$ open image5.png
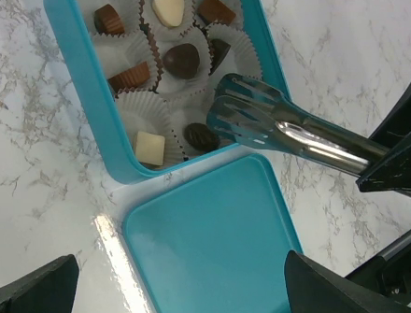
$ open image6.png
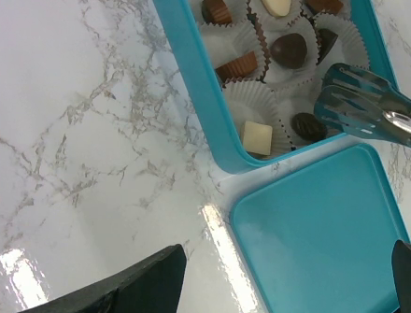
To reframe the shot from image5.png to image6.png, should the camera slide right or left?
left
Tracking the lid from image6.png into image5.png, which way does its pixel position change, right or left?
left
